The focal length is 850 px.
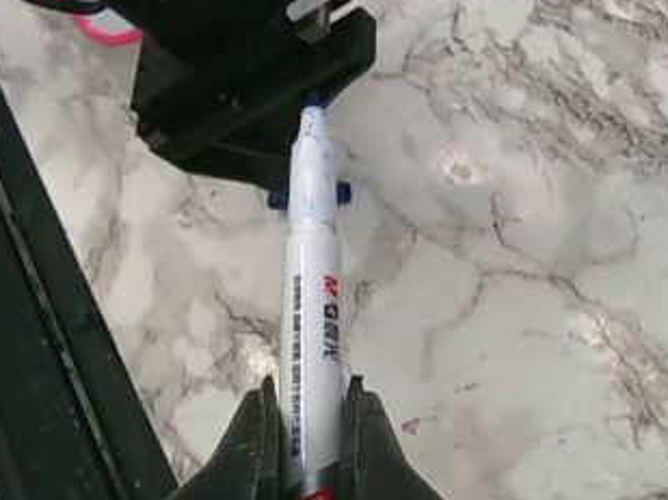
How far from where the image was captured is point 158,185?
47.7 centimetres

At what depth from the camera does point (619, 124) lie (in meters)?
0.38

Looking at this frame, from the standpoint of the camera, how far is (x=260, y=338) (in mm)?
410

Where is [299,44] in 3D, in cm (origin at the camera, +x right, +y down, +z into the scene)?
(-1.2, -6.9, 29.3)

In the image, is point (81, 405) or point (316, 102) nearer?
point (316, 102)

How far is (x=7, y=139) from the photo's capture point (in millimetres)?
548

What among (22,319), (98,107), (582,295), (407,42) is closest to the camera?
(582,295)

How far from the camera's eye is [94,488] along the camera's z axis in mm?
416

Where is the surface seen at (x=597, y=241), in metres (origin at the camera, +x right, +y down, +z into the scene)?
(0.113, -0.003, 0.361)

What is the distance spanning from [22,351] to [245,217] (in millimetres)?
148

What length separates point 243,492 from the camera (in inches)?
3.68

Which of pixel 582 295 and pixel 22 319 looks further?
pixel 22 319

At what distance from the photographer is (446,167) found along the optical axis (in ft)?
1.33

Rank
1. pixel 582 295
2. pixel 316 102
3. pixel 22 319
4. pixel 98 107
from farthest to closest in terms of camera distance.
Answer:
1. pixel 98 107
2. pixel 22 319
3. pixel 582 295
4. pixel 316 102

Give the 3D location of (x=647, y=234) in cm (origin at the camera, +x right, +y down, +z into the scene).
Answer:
(13.2, -0.6, 35.4)

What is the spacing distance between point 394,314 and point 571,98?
12.9cm

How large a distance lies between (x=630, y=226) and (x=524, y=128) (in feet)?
0.23

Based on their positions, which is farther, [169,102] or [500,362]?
[500,362]

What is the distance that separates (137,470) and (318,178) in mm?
304

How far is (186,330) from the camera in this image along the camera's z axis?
429mm

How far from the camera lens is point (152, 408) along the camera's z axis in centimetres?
41.9

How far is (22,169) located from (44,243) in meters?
0.06
